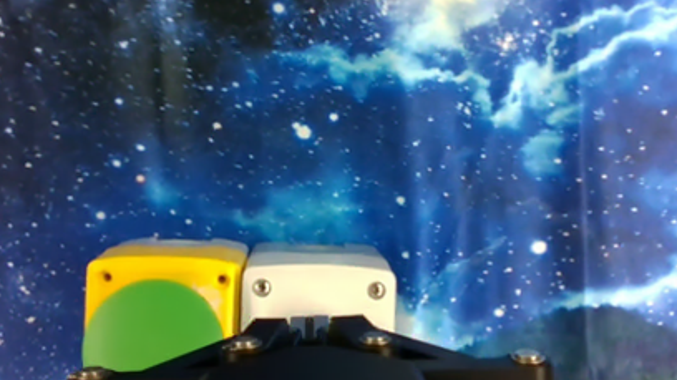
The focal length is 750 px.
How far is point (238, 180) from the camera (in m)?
0.407
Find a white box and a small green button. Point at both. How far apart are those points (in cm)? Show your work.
White box: at (302, 279), depth ≈ 33.7 cm
Small green button: at (155, 321), depth ≈ 32.2 cm
Gap in the image plane ≈ 6.5 cm
Depth gap = 33.7 − 32.2 = 1.5 cm
Straight-line distance = √(gap in the image plane² + depth gap²) = √(6.5² + 1.5²) = 6.7 cm
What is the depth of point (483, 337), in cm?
41.2
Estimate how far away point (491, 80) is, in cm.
41.0
